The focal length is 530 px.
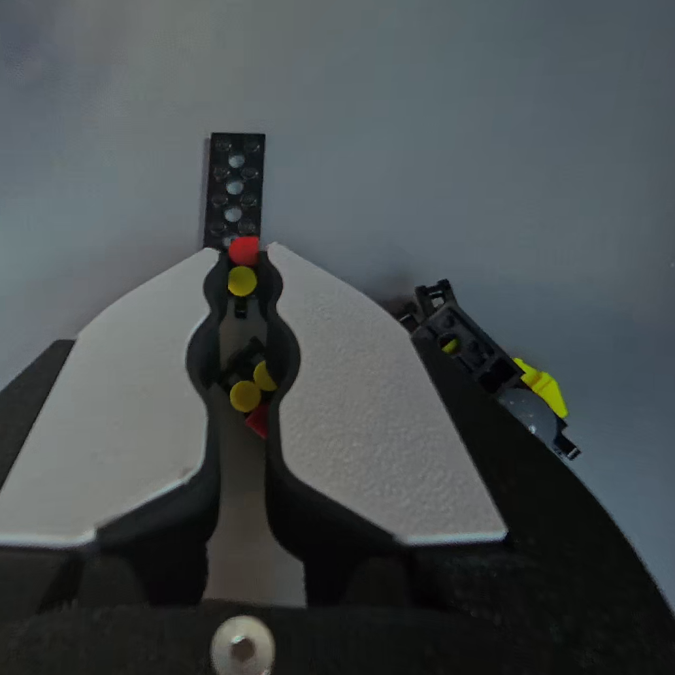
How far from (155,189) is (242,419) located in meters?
0.071

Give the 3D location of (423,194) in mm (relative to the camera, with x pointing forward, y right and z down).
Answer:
(153, 23, -41)

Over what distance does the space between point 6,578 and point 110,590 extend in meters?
0.012

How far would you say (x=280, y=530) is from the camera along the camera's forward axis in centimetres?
7.8

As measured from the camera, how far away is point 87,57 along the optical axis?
14.4 cm

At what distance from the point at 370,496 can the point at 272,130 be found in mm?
115

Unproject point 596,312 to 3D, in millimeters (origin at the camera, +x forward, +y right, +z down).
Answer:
(156, 67, -8)

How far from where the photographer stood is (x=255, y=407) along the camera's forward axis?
0.449 ft

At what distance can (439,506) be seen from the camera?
72 mm

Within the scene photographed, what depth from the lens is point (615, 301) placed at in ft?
0.513

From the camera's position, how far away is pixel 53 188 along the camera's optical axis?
0.465ft

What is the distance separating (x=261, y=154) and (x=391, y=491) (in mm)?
108

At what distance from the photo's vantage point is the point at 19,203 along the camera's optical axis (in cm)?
14.0

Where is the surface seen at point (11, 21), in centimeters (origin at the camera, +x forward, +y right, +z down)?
(14.2, -10.2, -9.9)

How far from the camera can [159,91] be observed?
14.6 centimetres

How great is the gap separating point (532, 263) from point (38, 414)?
130mm

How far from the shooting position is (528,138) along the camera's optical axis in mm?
157
